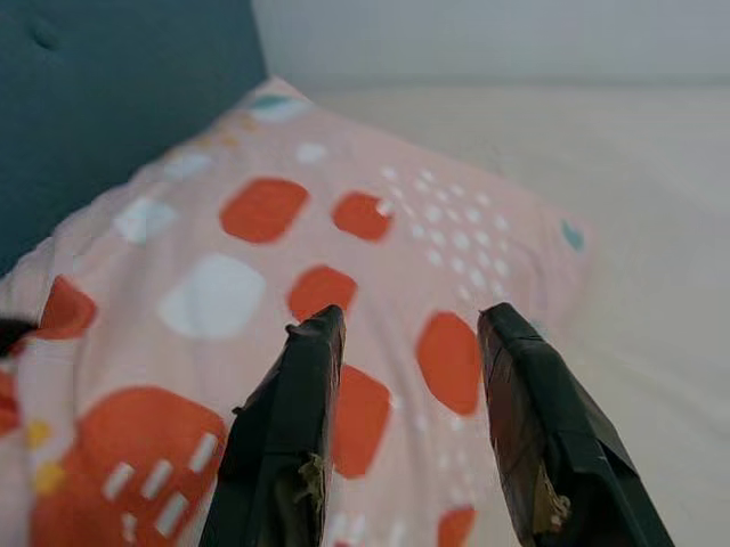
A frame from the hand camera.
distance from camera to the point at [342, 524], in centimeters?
20.8
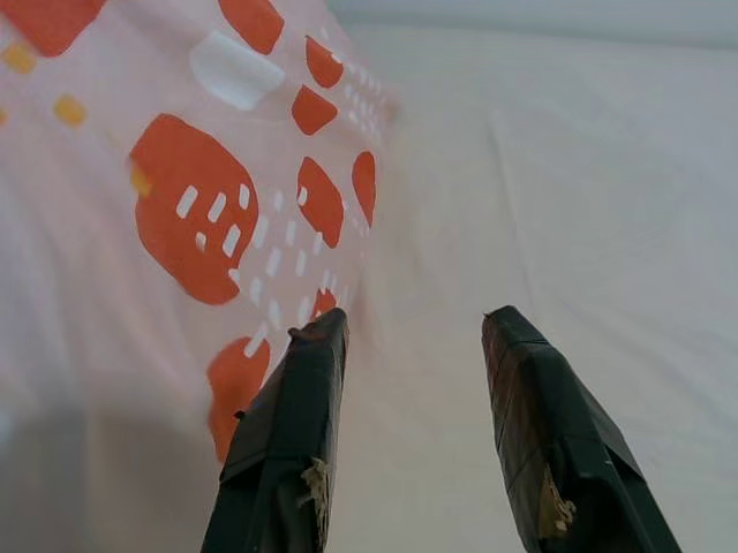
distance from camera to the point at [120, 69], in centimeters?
20.4
